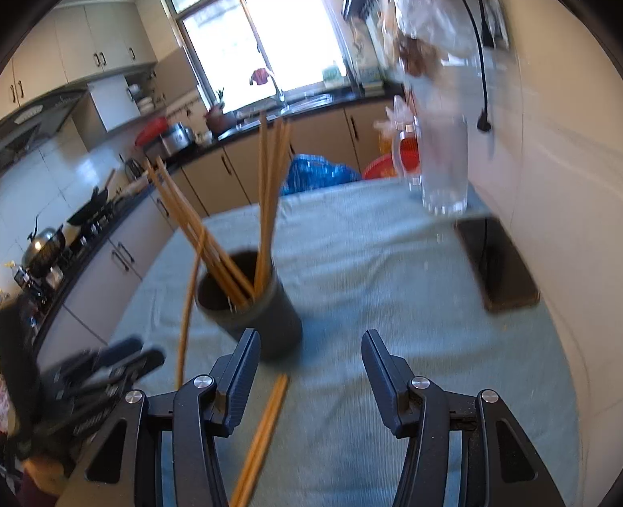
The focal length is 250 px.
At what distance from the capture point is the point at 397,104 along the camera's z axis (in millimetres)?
888

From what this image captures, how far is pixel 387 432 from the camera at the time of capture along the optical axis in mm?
162

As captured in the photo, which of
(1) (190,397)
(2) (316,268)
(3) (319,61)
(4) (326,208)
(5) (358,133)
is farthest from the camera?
(3) (319,61)

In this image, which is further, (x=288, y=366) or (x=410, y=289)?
(x=410, y=289)

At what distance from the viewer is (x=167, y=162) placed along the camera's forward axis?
1.353m

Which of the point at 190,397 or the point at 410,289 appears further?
the point at 410,289

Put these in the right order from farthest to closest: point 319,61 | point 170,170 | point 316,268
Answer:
point 319,61
point 170,170
point 316,268

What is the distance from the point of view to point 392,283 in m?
0.283

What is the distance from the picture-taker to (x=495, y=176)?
0.454 m

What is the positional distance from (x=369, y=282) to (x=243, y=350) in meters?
0.222

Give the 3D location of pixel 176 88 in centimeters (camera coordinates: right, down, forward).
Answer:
(-109.8, -138.8, 145.2)

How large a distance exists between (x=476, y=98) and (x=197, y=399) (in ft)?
2.319

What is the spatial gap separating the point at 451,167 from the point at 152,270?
2.051 ft

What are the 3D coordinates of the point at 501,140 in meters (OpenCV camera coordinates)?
(0.412, -0.255, 0.372)

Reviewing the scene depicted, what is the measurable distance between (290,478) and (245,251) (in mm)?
224

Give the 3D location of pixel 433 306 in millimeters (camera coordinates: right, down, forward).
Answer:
(135, 56, 242)

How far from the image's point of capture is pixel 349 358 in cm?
22.9

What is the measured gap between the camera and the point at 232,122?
1.573 m

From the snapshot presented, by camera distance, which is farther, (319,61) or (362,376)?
(319,61)

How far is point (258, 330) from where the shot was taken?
0.676 ft

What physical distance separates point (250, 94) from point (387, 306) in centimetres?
199.6

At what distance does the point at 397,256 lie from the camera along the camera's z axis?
0.311 metres

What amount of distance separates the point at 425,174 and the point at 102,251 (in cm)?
122.2
